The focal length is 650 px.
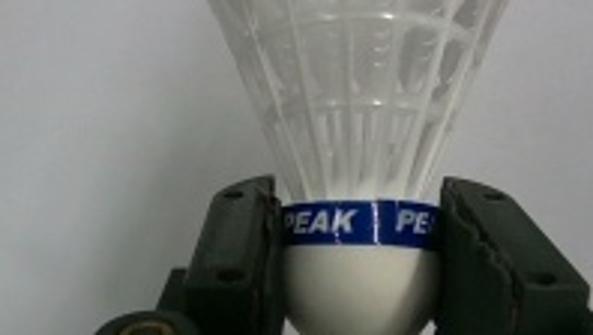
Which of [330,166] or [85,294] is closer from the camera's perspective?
[330,166]

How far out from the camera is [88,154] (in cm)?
24.1

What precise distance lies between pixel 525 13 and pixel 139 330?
0.709ft

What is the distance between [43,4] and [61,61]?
2.6 cm

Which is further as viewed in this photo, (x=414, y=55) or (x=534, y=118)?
(x=534, y=118)

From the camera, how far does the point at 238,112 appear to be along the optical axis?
24.2 cm

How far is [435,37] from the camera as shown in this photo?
0.282 ft

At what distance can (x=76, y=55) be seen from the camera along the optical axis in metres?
0.252

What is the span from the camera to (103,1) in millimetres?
257

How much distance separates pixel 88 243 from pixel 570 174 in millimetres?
173

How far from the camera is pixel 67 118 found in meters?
0.245

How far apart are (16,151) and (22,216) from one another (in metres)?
0.025

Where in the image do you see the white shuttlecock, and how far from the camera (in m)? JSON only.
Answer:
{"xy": [360, 109], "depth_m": 0.085}

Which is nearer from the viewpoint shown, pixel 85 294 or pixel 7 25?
pixel 85 294

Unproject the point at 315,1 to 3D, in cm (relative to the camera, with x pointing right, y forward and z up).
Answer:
(0.2, 8.4, 2.1)

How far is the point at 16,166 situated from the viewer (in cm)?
24.1

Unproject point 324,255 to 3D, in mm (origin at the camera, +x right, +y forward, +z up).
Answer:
(4, 85, -12)

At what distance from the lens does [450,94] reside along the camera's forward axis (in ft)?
0.289
